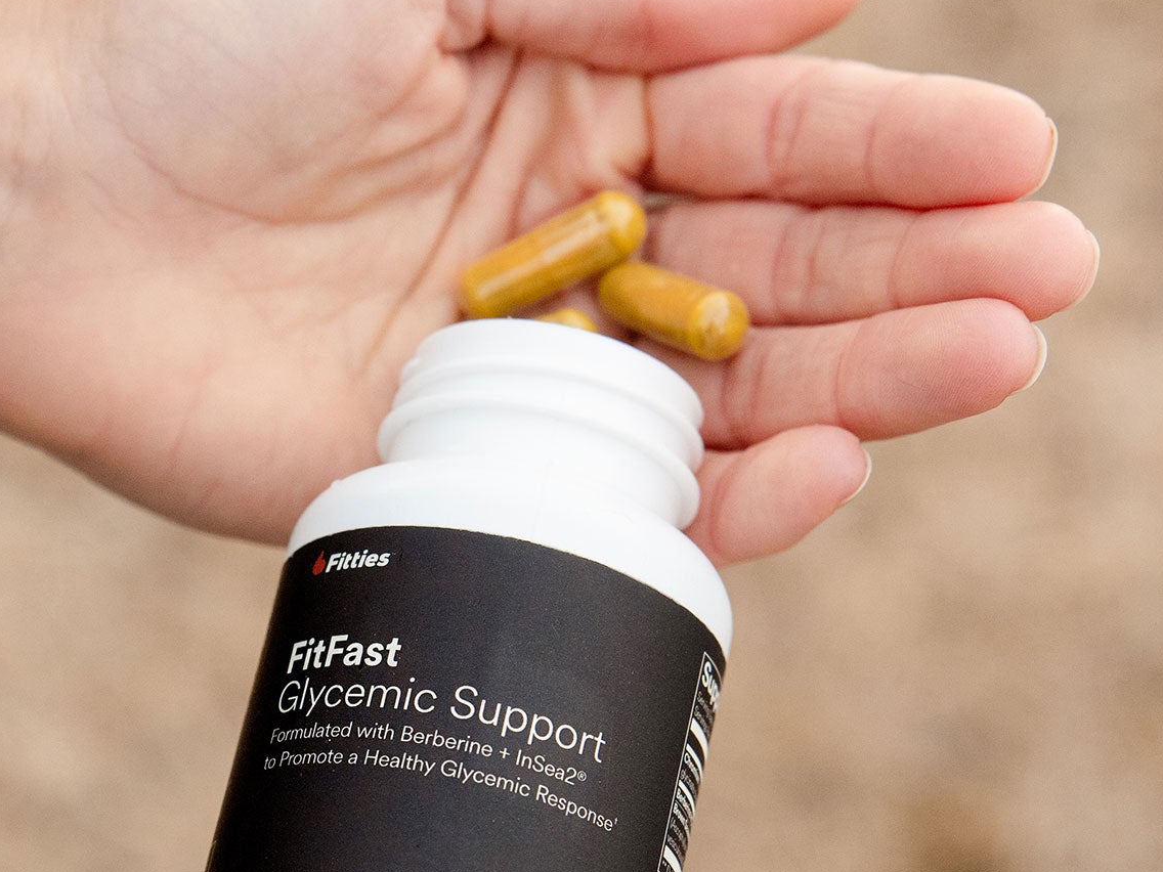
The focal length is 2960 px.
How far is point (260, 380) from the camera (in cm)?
39.3
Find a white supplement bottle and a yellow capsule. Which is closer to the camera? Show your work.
White supplement bottle: pixel (476, 796), depth ≈ 30.5 cm
Yellow capsule: pixel (553, 255), depth ≈ 37.6 cm
Comparison: 30.5 < 37.6
Answer: white supplement bottle
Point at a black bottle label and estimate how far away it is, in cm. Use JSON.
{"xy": [476, 771], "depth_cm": 30.5}
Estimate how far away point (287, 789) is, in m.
0.314
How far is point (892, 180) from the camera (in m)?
0.378
